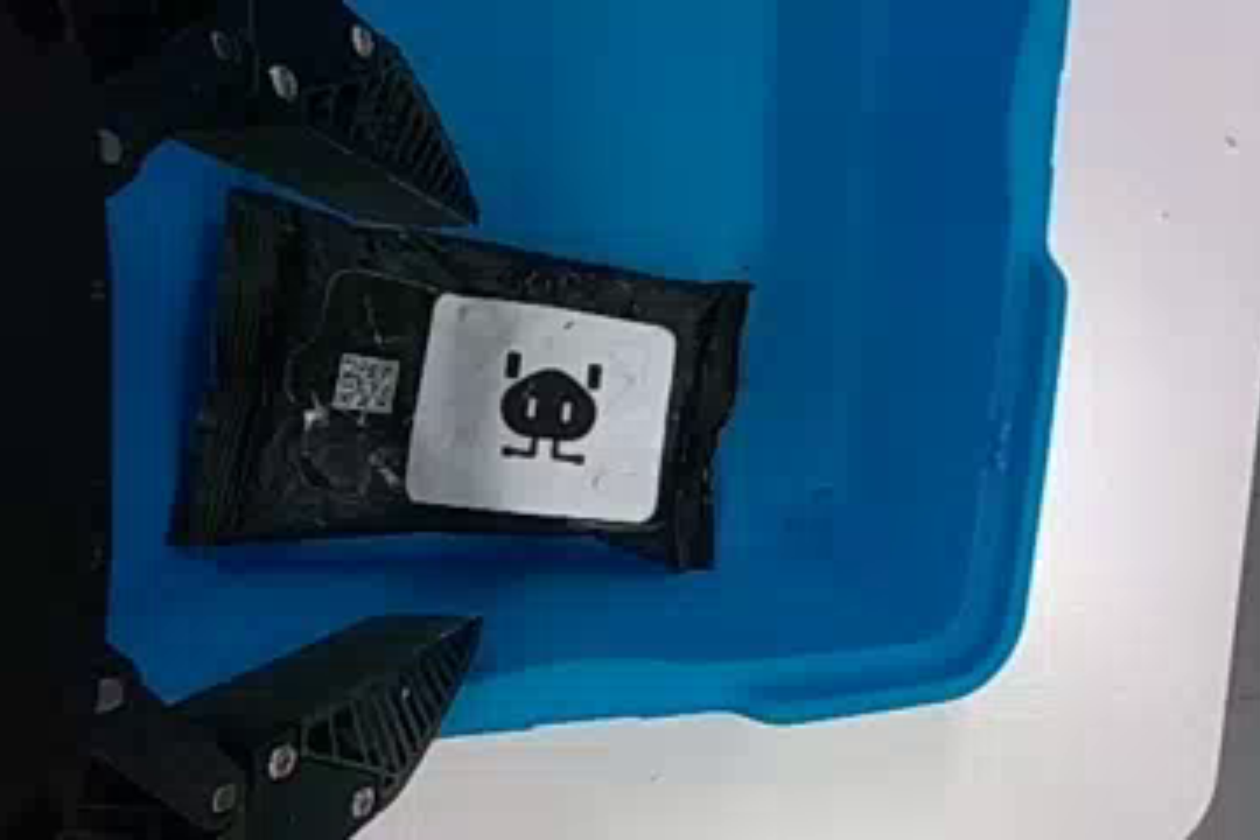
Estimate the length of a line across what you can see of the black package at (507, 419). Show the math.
Real size ~ 13.0 cm
Endpoints: (215, 368), (711, 455)
Size in the image = sqrt((711 - 215)**2 + (455 - 368)**2) = 504 px
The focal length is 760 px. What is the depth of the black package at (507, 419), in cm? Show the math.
Depth = focal length * real size / size in the image = 760 * 13.0 / 504 = 19.6 cm
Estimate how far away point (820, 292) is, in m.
0.256
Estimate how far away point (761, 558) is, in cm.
25.4
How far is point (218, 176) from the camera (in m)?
0.196
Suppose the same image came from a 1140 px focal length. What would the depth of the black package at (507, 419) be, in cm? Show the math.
Depth = focal length * real size / size in the image = 1140 * 13.0 / 504 = 29.4 cm
